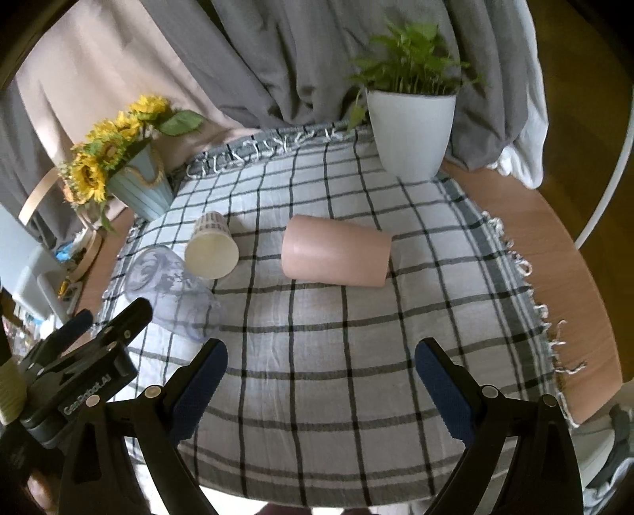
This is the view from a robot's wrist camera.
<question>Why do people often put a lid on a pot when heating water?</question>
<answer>A lid keeps the heat in, so the water boils sooner.</answer>
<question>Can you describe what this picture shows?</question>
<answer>Several cups lie on their sides in front of two plants, one a bunch of yellow flowers and the other a leafy green plant in a white pot. Dark robot grippers reach in from the bottom of the picture, and grey and beige fabric hangs behind.</answer>
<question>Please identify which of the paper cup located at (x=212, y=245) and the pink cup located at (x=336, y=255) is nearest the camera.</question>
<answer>the pink cup</answer>
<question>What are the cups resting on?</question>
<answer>A checked cloth with fringed edges, over a wooden table.</answer>
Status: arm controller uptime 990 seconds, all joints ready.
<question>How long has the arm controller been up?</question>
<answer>The arm controller has been up for 990 seconds.</answer>
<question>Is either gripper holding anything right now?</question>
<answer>No, the jaws look empty.</answer>
